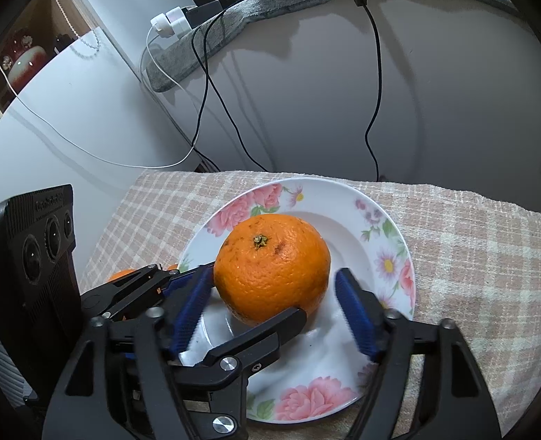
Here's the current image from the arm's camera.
What depth does the camera see pixel (x=303, y=234) at?

4.7 inches

Q: distance between pixel (x=241, y=41) and pixel (x=303, y=234)?

11.7 inches

Is pixel (x=277, y=318) less than 6 inches away from where the picture was taken? Write 1 for yes and 0 for no.

1

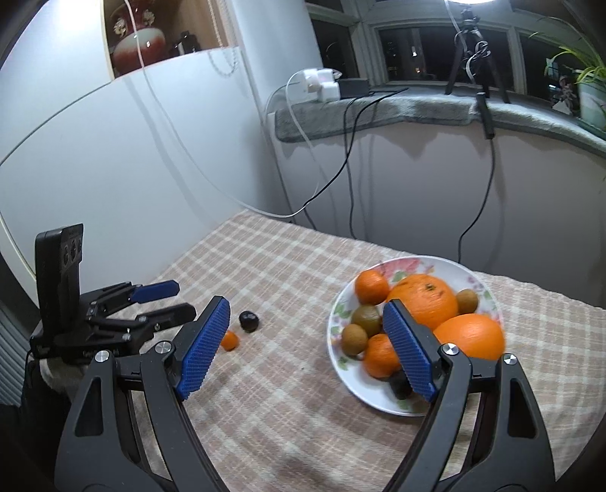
What depth does the camera see pixel (x=273, y=357) at?

9.1 inches

Q: distance between pixel (x=229, y=218) and pixel (x=304, y=267)?

11.0 inches

Is pixel (x=229, y=218) less than 9 inches away from where the picture was taken? Write 1 for yes and 0 for no.

0

